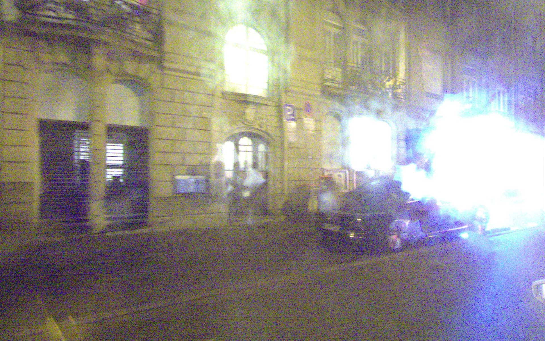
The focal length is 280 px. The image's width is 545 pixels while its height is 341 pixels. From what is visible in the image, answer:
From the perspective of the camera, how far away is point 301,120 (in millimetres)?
7154

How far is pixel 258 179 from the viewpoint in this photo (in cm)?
891

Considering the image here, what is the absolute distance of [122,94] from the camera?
6836 mm

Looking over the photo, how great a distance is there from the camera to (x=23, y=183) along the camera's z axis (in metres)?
5.69

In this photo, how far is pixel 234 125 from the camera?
26.9 feet

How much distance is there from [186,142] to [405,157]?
9192mm

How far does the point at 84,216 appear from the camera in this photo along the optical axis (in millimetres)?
6819

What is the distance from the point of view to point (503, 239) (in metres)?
6.50

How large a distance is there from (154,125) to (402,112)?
999 cm

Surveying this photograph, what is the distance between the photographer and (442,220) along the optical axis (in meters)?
6.06

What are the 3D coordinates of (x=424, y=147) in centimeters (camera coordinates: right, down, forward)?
(676, -107, 1259)

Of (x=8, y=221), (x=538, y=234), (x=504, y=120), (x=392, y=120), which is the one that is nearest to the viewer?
(x=8, y=221)

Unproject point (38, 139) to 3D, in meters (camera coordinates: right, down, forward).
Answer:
(-5.97, -0.79, 7.08)

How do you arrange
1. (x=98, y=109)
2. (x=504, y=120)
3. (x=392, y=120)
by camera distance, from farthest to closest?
(x=504, y=120)
(x=392, y=120)
(x=98, y=109)

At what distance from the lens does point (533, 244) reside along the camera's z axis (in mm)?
6160

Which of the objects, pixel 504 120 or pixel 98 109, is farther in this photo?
pixel 504 120

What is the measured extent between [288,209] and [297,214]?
33 cm

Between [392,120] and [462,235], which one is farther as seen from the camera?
[392,120]

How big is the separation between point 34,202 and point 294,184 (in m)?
6.63

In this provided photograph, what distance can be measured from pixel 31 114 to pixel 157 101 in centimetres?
249

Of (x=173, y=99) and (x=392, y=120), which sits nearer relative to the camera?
(x=173, y=99)

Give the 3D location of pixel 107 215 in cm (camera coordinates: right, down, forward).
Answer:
(-424, 104, 706)

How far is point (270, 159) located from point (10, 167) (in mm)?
6131
